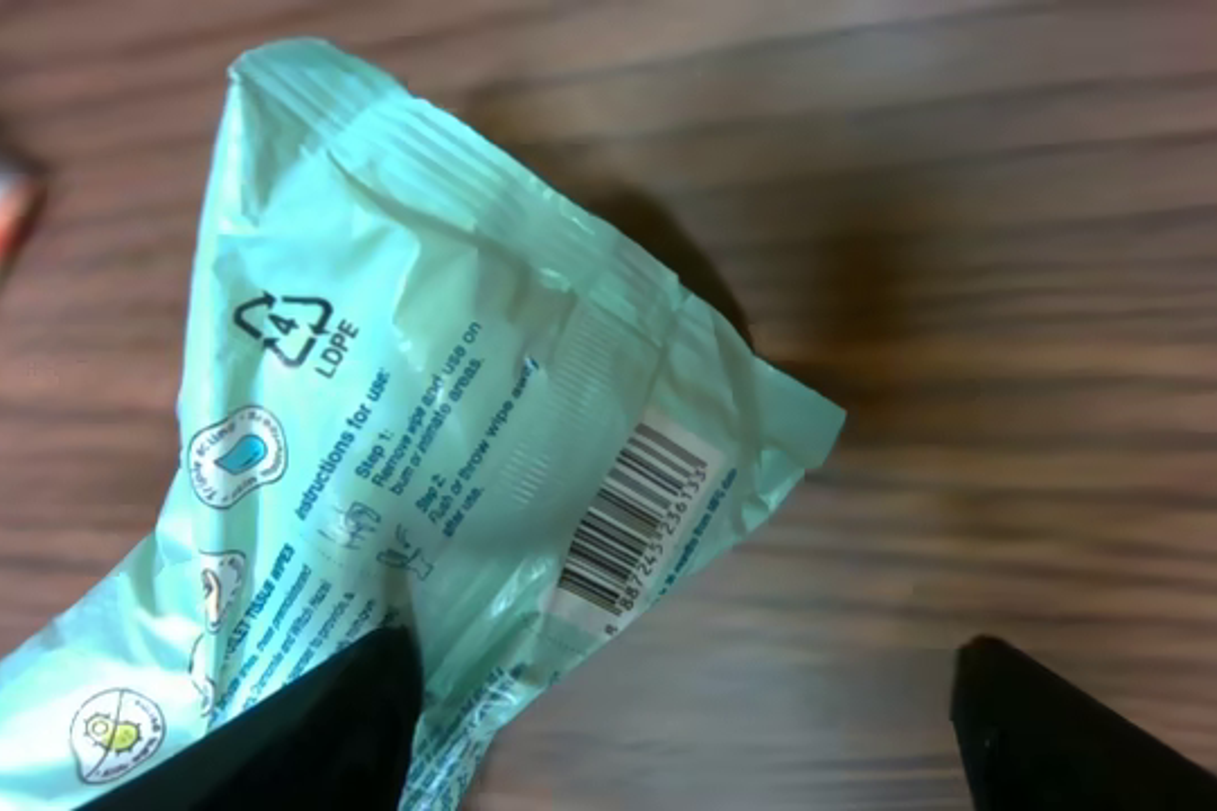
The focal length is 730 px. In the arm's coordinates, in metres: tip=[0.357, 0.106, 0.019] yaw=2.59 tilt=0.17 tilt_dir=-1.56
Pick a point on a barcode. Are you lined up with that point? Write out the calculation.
Barcode: at (636, 523)
Going straight down, the gripper lands at: (705, 561)
Gap right in the picture ≈ -0.007 m
Gap up in the picture ≈ 0.019 m
Picture right, in the arm's axes = (cos(yaw), sin(yaw)) = (cos(2.59), sin(2.59)) = (-0.852, 0.524)
Picture up, in the arm's axes = (-sin(yaw), cos(yaw)) = (-0.524, -0.852)
Move = gap right × picture right + gap up × picture up = -0.007 × (-0.852, 0.524) + 0.019 × (-0.524, -0.852) = (-0.004, -0.020) m
Target = tip + move = (0.357, 0.106) + (-0.004, -0.020) = (0.353, 0.086) m
Distance to move = √((-0.004)² + (-0.020)²) = 0.02040 m
Lined up (within 0.02 m)? 0.02040 ≥ 0.02, so no
